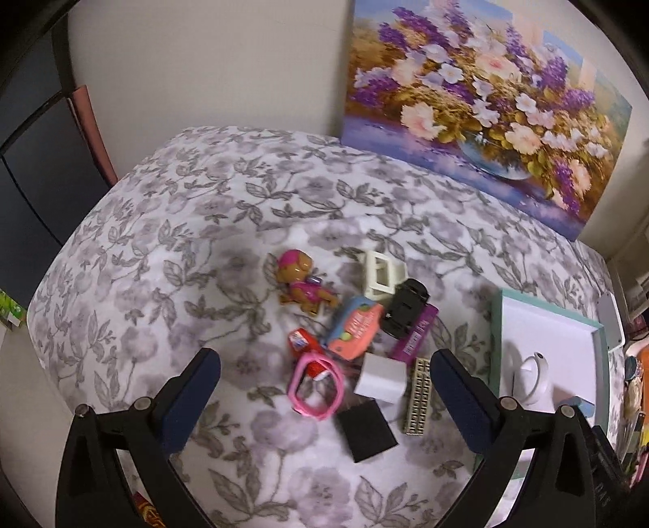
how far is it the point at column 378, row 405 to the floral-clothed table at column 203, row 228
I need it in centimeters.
33.1 cm

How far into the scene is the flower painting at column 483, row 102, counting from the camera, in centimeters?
28.7 cm

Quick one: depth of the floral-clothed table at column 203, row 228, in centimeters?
34.2 cm

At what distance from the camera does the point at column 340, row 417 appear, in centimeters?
19.5 cm

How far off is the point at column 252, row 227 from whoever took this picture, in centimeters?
34.1 cm

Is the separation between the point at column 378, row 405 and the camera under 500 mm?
yes

